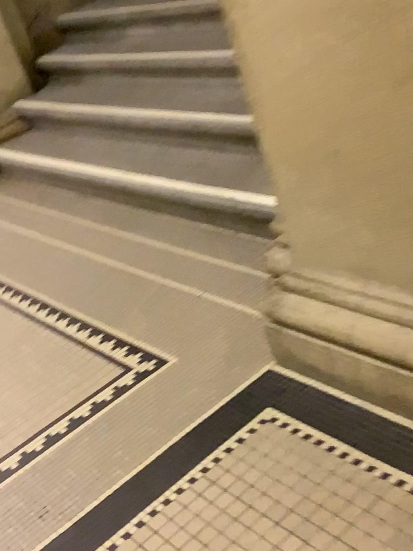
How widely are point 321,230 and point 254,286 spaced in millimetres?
723

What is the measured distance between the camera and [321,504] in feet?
5.48

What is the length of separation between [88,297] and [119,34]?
245cm

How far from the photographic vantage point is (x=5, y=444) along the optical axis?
7.27 ft

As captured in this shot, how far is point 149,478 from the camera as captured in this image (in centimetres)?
191

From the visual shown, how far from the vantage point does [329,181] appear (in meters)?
1.78

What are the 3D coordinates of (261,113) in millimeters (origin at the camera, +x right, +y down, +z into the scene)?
(127, -372, 1833)

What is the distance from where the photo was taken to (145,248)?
122 inches

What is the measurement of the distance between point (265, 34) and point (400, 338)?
724mm

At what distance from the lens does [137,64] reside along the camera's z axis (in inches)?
171

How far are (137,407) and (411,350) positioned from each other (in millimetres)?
805

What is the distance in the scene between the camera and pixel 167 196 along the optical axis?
11.0ft

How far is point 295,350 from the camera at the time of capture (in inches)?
82.4

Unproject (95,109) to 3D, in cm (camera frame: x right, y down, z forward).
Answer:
(-58, -87, 420)

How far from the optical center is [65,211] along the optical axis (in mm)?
3734

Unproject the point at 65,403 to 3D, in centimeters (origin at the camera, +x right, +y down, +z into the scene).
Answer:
(-41, 37, 230)
